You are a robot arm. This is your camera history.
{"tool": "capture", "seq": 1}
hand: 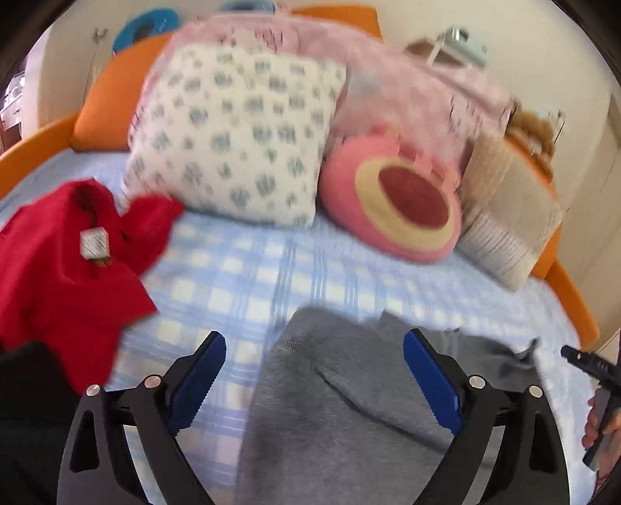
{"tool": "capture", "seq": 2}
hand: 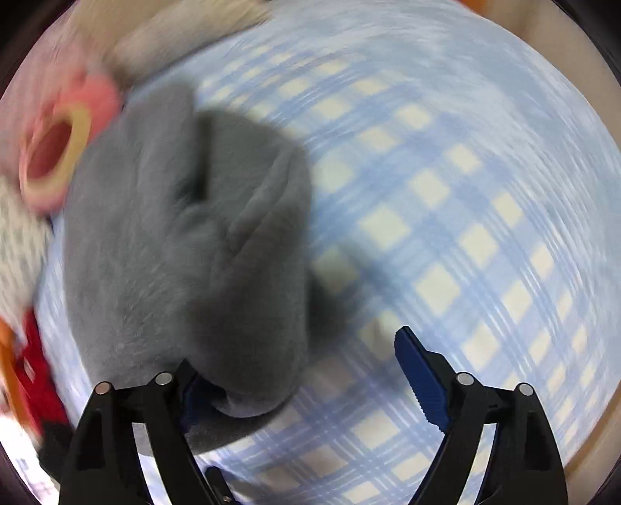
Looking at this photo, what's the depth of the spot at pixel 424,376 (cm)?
Roughly 8.1 cm
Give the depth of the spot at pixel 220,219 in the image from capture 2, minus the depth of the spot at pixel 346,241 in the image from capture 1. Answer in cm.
-28.8 cm
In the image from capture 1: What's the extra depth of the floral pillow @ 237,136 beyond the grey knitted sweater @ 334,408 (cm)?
Roughly 13.1 cm
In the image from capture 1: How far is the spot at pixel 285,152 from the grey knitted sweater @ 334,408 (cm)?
Roughly 37.9 cm
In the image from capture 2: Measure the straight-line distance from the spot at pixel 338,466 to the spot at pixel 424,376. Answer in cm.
Roughly 12.9 cm
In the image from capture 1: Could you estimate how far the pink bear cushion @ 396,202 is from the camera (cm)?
Roughly 40.9 cm
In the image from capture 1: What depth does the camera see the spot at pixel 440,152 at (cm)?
Roughly 51.9 cm
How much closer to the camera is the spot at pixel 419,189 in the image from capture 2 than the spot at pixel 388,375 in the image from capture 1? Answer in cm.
5.7 cm
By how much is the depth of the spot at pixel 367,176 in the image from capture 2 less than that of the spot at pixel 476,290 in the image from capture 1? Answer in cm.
31.3 cm
